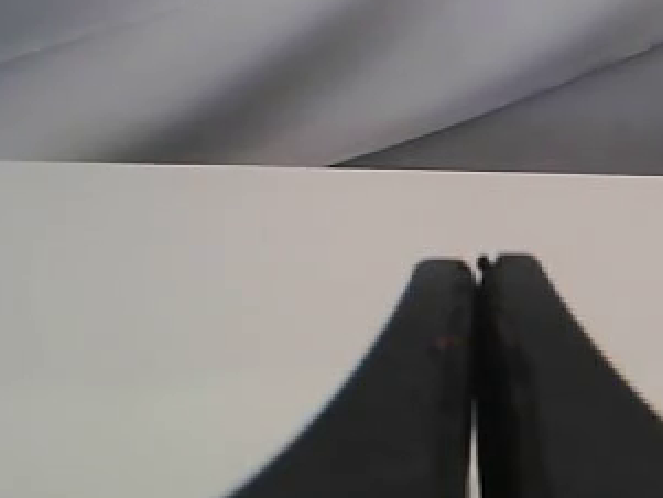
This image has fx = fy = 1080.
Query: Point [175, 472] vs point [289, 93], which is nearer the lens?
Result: Point [175, 472].
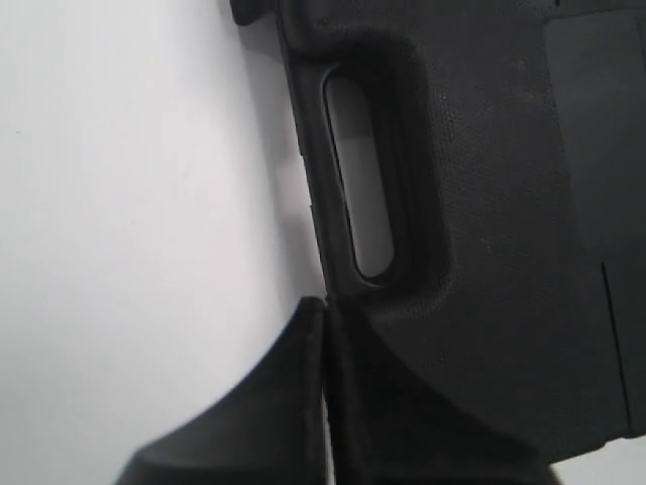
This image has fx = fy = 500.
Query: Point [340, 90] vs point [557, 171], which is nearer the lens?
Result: Point [557, 171].
